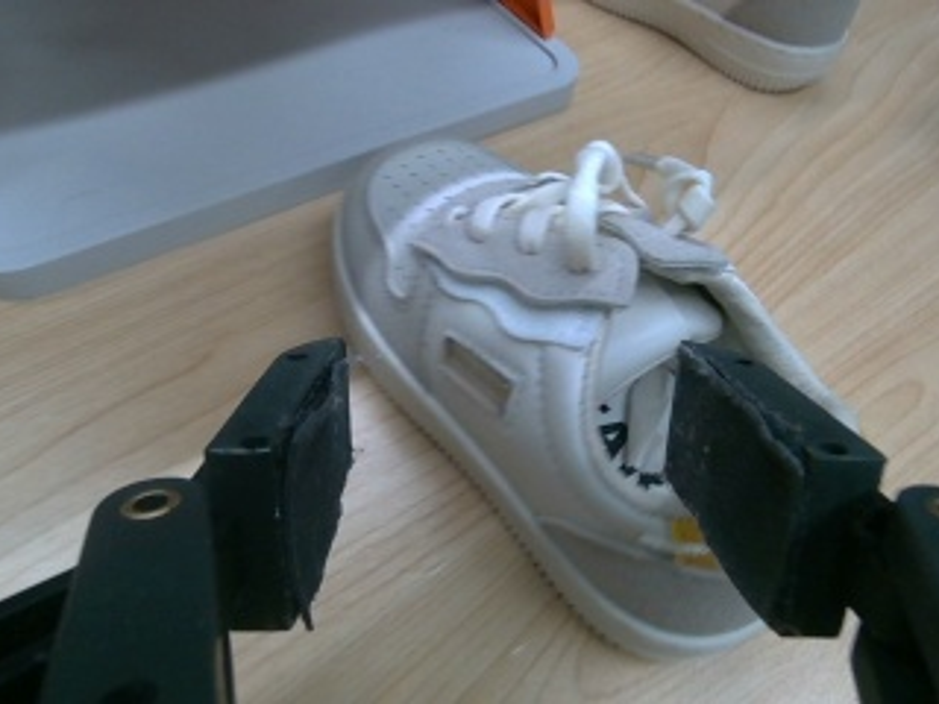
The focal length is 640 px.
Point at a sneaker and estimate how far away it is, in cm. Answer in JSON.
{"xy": [529, 297], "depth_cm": 13.2}
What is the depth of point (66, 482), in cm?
16.1
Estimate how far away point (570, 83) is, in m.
0.263
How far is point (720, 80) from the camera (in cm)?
29.7
